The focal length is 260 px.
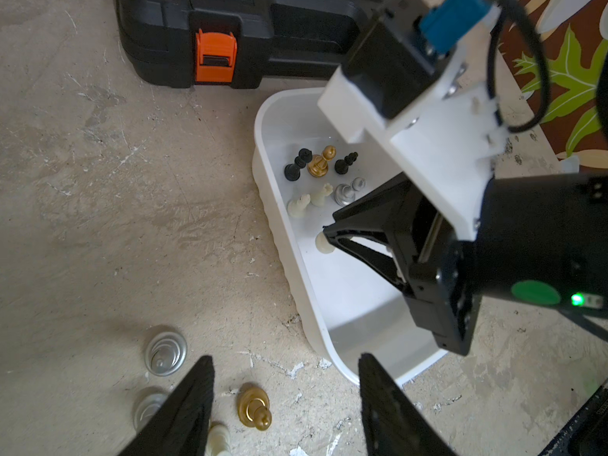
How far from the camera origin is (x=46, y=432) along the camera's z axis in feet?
0.530

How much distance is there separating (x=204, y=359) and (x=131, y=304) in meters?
0.148

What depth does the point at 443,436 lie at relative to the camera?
0.907 feet

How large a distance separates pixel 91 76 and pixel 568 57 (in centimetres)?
84.2

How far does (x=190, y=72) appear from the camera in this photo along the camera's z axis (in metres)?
0.241

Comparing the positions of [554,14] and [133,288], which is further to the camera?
[554,14]

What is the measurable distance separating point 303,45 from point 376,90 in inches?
9.46

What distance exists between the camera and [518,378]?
0.340m

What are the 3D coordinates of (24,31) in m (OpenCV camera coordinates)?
(-0.255, -0.168, 0.219)

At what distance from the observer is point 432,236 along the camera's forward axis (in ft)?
0.413

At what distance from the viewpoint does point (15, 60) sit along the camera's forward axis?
210 millimetres

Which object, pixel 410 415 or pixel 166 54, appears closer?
pixel 410 415

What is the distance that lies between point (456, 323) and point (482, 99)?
0.094 metres

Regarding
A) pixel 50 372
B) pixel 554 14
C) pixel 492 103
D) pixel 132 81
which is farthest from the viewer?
pixel 554 14

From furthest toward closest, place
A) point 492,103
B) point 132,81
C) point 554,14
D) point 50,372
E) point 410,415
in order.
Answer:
point 554,14 → point 132,81 → point 50,372 → point 492,103 → point 410,415

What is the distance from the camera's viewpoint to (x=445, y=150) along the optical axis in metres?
0.115

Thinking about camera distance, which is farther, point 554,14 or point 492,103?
point 554,14

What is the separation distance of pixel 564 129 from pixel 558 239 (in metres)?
0.700

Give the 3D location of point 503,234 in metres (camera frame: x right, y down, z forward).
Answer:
(0.086, 0.002, 0.119)

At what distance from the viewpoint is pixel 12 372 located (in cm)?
16.2

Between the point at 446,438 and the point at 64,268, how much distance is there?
0.378 meters

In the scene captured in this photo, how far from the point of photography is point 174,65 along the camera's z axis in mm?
227

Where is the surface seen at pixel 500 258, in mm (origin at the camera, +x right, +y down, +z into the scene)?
(86, 12, 120)
